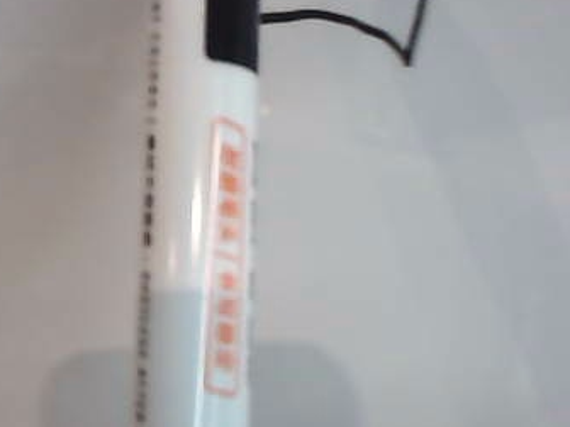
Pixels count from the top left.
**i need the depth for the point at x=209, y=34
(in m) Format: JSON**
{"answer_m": 0.095}

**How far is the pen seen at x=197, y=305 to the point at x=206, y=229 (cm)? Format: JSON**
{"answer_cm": 0.9}

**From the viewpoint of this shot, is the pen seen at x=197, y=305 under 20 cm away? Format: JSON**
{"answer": true}

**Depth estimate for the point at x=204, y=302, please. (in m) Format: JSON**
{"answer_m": 0.092}

